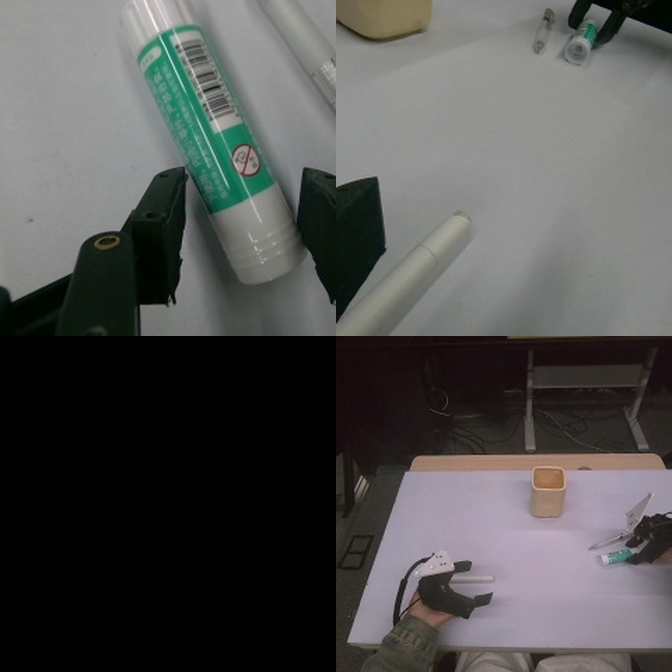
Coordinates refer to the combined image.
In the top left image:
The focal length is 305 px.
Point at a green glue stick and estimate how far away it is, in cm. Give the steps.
Location: (213, 132)
Opposite edges: (181, 149), (243, 120)
Size in pixels = √((243 - 181)² + (149 - 120)²) = 68 px
Physical size ≈ 2.1 cm
Distance from the camera = focal length · physical size / size in pixels = 305 · 2.1 / 68 = 9.4 cm
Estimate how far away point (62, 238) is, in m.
0.11
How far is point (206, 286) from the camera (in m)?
0.11
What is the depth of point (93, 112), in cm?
11.1
